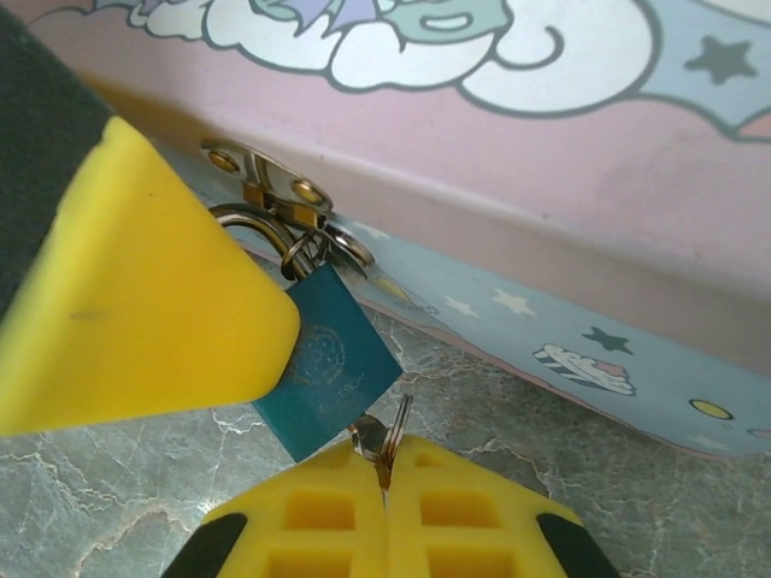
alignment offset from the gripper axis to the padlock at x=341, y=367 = 0.9 centimetres to the left, 2.4 centimetres up
